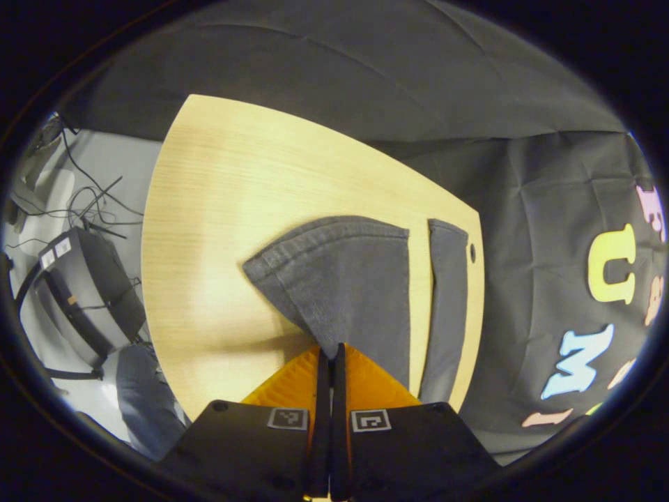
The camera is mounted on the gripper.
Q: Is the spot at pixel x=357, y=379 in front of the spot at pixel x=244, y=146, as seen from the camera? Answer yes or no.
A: yes
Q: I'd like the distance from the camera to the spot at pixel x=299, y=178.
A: 20.3 cm
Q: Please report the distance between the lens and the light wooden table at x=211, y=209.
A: 15.2 cm
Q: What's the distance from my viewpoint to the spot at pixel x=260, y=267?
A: 16.6 cm
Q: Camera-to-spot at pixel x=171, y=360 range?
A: 11.6 cm
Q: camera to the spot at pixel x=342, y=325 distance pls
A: 20.3 cm
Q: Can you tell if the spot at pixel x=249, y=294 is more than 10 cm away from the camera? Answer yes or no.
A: yes
